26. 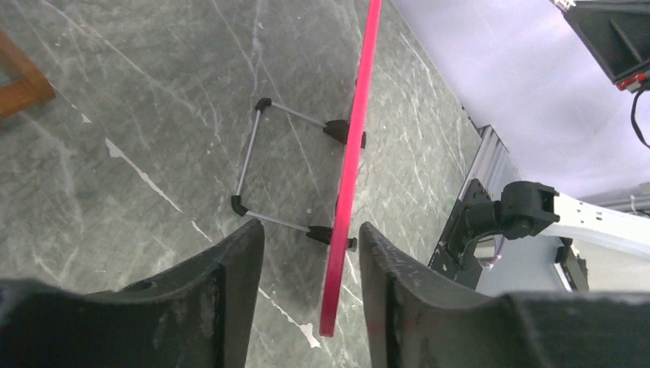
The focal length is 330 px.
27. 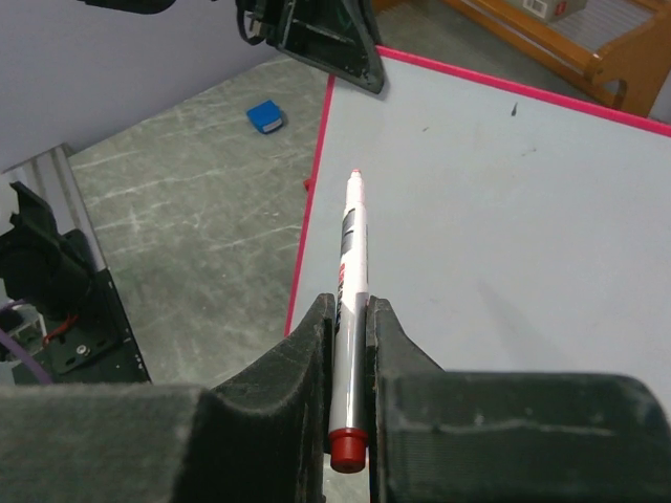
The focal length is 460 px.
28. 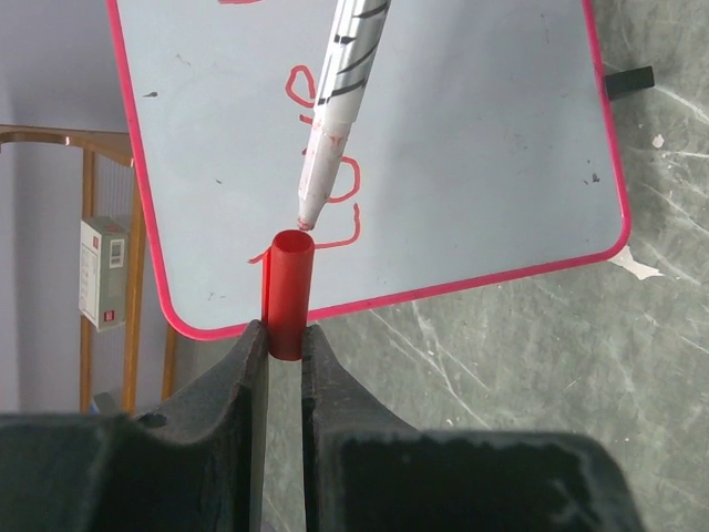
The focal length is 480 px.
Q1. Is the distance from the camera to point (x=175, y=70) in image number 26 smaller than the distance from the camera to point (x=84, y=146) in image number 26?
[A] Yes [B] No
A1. B

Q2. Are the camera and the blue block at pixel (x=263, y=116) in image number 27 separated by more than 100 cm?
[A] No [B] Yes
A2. A

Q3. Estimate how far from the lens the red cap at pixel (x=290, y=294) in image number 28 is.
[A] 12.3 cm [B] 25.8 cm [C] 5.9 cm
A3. A

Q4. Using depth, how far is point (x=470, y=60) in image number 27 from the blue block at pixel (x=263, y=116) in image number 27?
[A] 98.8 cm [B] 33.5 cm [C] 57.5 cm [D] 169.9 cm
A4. B

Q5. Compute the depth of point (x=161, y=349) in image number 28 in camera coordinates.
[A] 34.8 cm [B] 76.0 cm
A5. B

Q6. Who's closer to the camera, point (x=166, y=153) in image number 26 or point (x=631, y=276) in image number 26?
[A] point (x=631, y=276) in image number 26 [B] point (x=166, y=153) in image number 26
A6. B

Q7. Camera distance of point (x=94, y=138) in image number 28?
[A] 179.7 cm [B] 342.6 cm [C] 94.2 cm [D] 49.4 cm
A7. D

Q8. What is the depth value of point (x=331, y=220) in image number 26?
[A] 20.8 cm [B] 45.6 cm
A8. B

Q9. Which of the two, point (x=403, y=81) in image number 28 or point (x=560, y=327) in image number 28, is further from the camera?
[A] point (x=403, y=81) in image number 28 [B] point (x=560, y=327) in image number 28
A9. B

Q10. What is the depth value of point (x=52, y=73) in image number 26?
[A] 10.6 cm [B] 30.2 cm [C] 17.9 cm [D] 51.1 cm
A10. B

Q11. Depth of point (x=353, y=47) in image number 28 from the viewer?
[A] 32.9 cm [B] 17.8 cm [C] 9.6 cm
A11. C

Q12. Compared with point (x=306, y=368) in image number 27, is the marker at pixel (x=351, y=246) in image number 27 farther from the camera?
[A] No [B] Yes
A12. B

